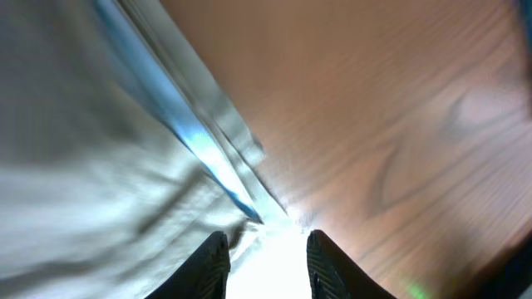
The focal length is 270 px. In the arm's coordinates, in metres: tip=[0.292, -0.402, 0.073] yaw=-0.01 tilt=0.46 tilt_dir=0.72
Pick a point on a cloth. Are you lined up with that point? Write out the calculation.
Cloth: at (115, 203)
Going straight down, the gripper lands at: (220, 184)
Gap right in the picture: about -0.060 m
Gap up in the picture: about -0.007 m
Picture right, in the arm's axes = (cos(yaw), sin(yaw)) = (cos(-0.01), sin(-0.01)) = (1.000, -0.010)
Picture up, in the arm's axes = (-sin(yaw), cos(yaw)) = (0.010, 1.000)
Move = gap right * picture right + gap up * picture up = -0.060 * (1.000, -0.010) + (-0.007) * (0.010, 1.000) = (-0.060, -0.006) m
Goal = tip + move = (0.292, -0.402) + (-0.060, -0.006) = (0.232, -0.408) m
Length of the move = sqrt((-0.060)^2 + (-0.006)^2) = 0.060 m
Lined up (within 0.02 m)? 0.060 >= 0.02, so no
